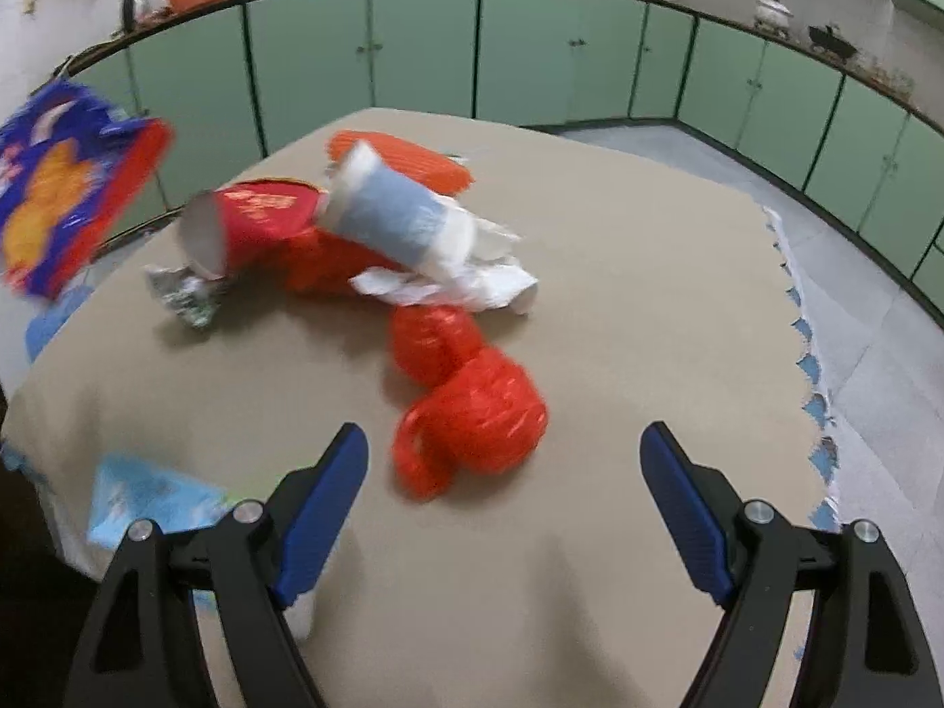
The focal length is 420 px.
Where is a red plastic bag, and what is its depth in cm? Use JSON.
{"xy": [481, 418], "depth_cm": 15.0}
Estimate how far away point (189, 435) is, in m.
0.163
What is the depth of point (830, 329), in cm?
100.1
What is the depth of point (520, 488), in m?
0.168
